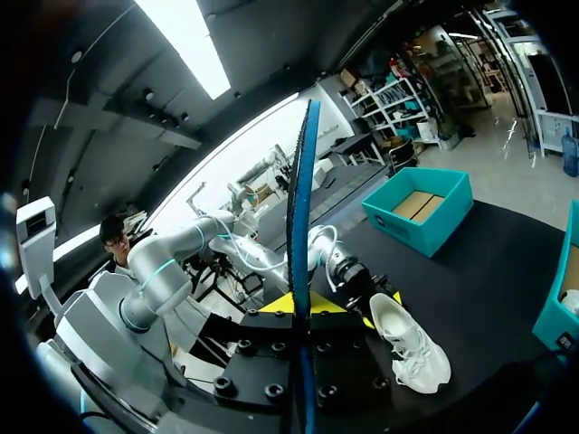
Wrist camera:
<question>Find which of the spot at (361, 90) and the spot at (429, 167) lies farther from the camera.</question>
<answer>The spot at (361, 90).</answer>
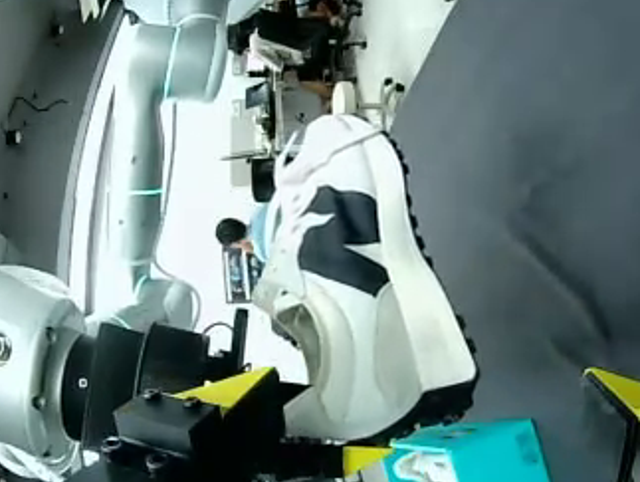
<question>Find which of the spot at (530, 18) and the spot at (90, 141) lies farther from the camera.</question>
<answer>The spot at (90, 141).</answer>
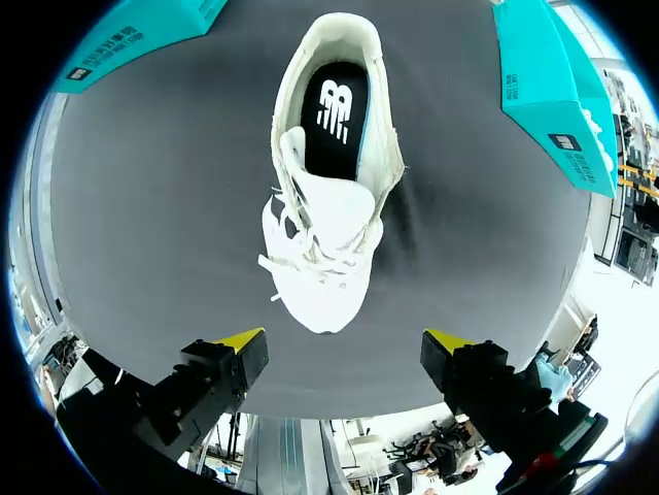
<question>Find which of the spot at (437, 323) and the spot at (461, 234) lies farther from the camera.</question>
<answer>The spot at (437, 323).</answer>
